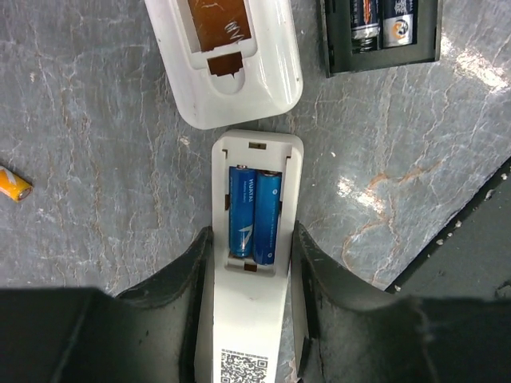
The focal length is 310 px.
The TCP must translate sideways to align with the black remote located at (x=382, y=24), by 44 millimeters right.
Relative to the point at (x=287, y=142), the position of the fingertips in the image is lower.
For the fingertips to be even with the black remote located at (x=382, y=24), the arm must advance 30 millimeters.
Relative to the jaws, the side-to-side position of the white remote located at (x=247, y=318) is 4 millimeters left.
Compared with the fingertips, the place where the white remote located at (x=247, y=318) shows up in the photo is lower.
